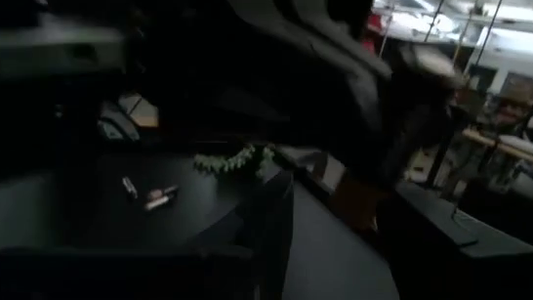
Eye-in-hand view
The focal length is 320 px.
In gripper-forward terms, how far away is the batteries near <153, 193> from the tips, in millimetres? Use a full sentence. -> Moving straight along its axis, the tool tip reaches the level of the batteries near <153, 193> after 267 mm.
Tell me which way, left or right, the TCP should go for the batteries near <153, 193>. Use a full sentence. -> Relative to the gripper, the batteries near <153, 193> are on the left.
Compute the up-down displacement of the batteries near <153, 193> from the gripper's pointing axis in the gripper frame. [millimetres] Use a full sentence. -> Relative to where the jaws point in the wrist view, the batteries near <153, 193> are 178 mm down.
